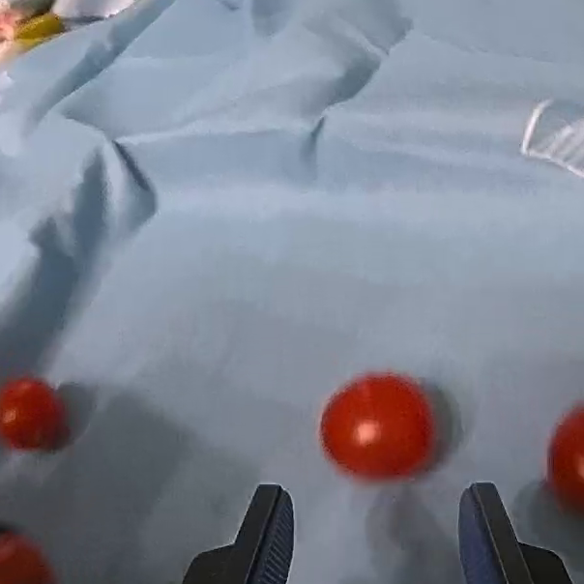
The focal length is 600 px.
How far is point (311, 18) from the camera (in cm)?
29.2
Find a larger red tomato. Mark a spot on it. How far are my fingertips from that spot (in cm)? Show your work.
Where the fingertips would meet: pixel (386, 511), depth ≈ 12.9 cm
Larger red tomato: pixel (375, 427), depth ≈ 15.5 cm
Forward = object depth - fingertip depth = 15.5 - 12.9 = 2.6 cm
Right of the fingertips ≈ -0.3 cm
Down from the fingertips ≈ -1.6 cm
Distance = √(forward² + right² + down²) = √(2.6² + (-0.3)² + (-1.6)²) = 3.1 cm
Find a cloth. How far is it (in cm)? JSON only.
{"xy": [520, 144], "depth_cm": 20.9}
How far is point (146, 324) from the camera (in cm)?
22.4
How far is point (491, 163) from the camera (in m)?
0.215
